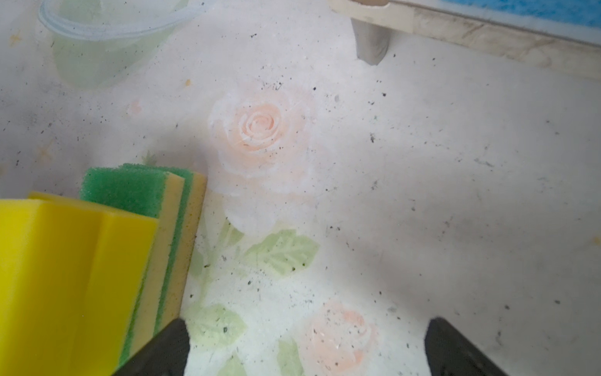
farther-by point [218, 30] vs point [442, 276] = 9 cm
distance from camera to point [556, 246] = 13 cm
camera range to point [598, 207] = 13 cm
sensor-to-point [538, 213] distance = 14 cm
